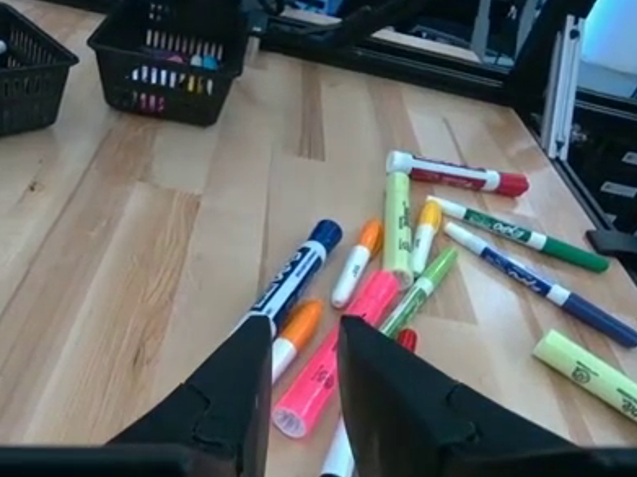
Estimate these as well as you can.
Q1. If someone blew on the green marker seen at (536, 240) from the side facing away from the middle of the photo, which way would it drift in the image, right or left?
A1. left

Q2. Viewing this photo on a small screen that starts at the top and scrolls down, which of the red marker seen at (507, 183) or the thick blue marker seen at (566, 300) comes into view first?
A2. the red marker

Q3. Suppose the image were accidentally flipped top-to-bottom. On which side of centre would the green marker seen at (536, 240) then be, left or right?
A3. right

